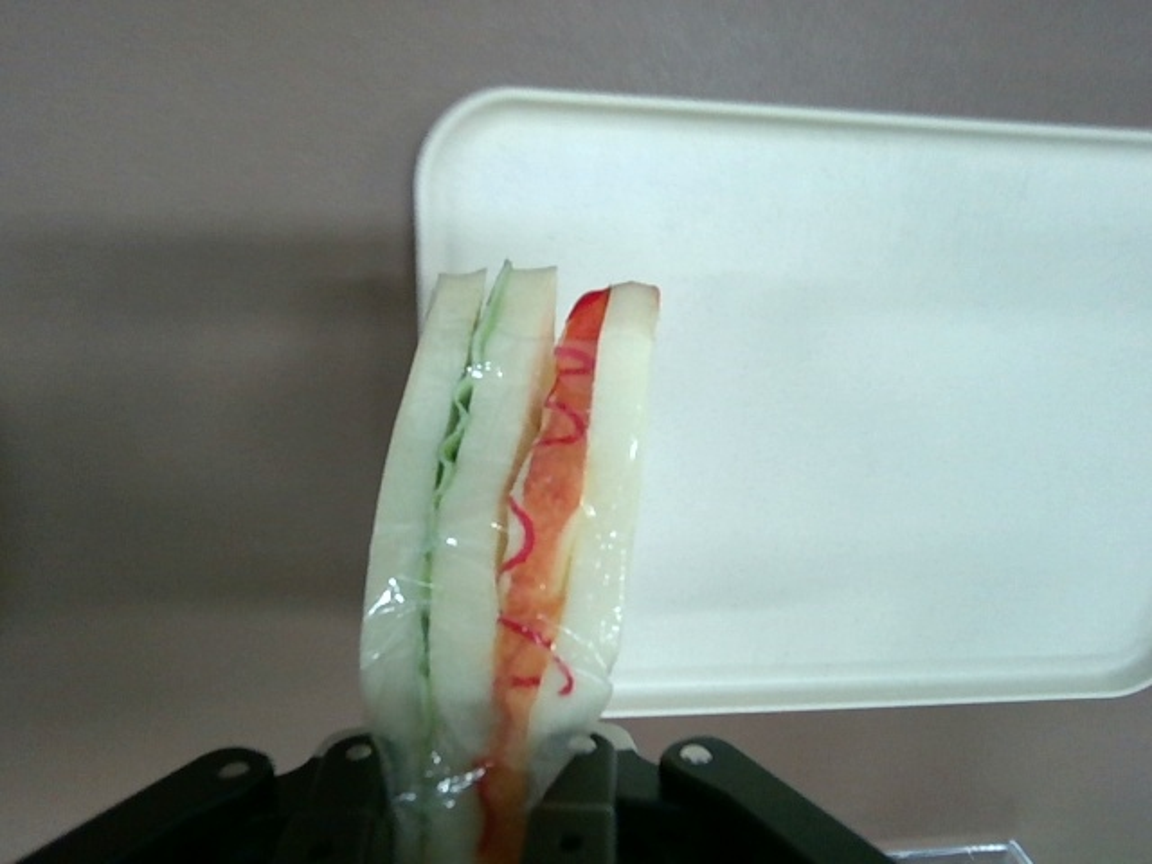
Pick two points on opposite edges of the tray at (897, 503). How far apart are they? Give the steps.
True size ≈ 27.4 cm
Edge pixels: (783, 108), (783, 708)
Apparent size = 708 - 108 = 600 px
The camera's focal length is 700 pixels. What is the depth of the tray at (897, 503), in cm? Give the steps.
Distance from the camera = focal length * true size / apparent size = 700 * 27.4 / 600 = 32.0 cm
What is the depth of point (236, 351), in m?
0.267
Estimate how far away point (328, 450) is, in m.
0.284
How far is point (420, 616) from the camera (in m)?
0.127
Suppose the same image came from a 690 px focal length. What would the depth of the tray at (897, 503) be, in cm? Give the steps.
Distance from the camera = focal length * true size / apparent size = 690 * 27.4 / 600 = 31.5 cm
